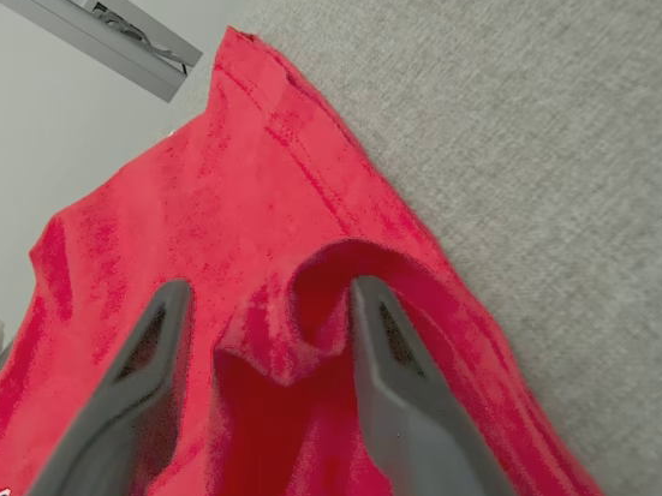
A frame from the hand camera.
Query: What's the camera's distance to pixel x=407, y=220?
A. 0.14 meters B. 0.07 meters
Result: A
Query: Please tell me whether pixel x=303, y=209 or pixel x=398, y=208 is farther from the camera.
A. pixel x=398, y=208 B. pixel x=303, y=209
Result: B
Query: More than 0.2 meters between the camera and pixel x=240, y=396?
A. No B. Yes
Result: A
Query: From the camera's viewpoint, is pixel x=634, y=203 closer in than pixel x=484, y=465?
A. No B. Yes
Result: A
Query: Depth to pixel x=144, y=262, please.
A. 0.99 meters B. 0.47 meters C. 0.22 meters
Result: C
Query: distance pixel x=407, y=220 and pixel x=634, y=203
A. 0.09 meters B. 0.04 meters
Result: B
